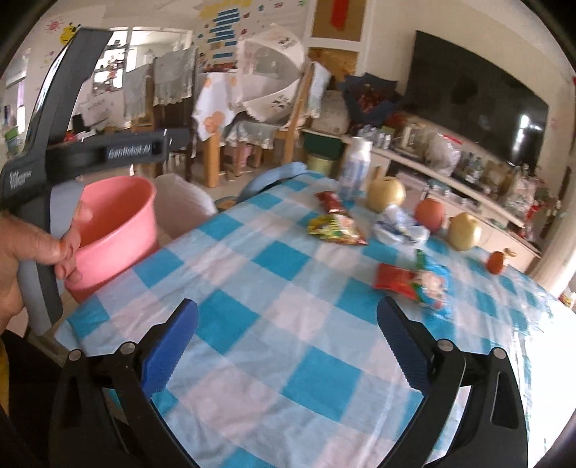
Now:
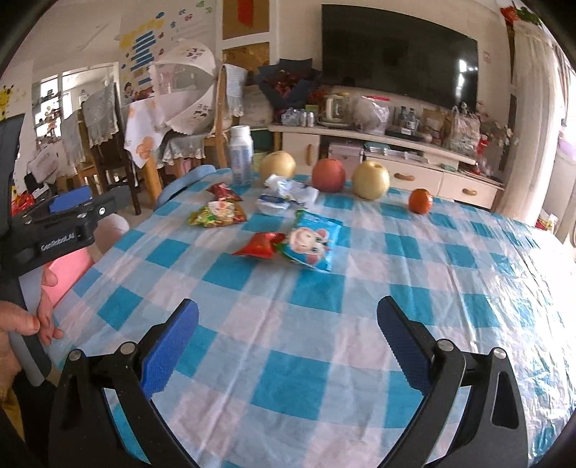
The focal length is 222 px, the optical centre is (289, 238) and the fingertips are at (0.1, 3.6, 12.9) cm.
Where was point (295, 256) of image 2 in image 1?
[425, 300]
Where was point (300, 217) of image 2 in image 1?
[423, 258]
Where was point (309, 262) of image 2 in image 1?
[435, 308]
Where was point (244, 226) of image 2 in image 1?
[363, 250]
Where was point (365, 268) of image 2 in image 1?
[466, 319]
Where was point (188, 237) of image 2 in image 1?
[304, 246]
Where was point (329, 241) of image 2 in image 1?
[446, 289]
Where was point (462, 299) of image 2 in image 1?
[519, 359]
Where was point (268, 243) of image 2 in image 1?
[408, 282]
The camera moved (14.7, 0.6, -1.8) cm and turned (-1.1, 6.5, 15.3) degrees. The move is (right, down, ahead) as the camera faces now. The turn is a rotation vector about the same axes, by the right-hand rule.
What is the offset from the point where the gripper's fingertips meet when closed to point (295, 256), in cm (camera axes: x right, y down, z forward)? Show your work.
Match in image 1: (425, 300)
Lens distortion: too large to triangulate
Estimated depth: about 26.1 cm
Right of the camera = (x - centre x) * depth / focal length = (295 - 289) * 26.1 / 222 = 0.7 cm
Down from the camera = (y - centre y) * depth / focal length = (256 - 238) * 26.1 / 222 = 2.1 cm
Offset = (right, down, depth) - fingertips = (0.7, 2.1, 26.1) - (0.1, 3.6, 12.9) = (0.6, -1.5, 13.2) cm
Is that point where the fingertips would close? no
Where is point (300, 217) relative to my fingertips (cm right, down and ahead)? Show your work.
Match in image 1: (423, 258)
Lens distortion: too large to triangulate
Estimated depth: about 31.6 cm
Right of the camera = (x - centre x) * depth / focal length = (300 - 289) * 31.6 / 222 = 1.6 cm
Down from the camera = (y - centre y) * depth / focal length = (217 - 238) * 31.6 / 222 = -3.0 cm
Offset = (right, down, depth) - fingertips = (1.6, -3.0, 31.6) - (0.1, 3.6, 12.9) = (1.5, -6.6, 18.7) cm
Is that point where the fingertips would close? no
